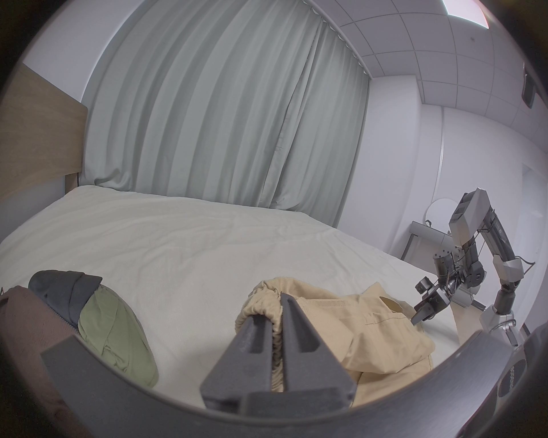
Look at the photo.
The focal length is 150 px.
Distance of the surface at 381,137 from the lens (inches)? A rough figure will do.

About 66 inches.

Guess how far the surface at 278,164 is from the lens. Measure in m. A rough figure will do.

About 1.26 metres.

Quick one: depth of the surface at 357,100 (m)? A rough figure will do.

About 1.57 metres.

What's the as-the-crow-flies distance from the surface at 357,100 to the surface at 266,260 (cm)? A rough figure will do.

About 244 centimetres.

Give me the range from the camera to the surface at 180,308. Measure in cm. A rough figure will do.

About 20 centimetres.

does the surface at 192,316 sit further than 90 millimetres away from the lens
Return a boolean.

True

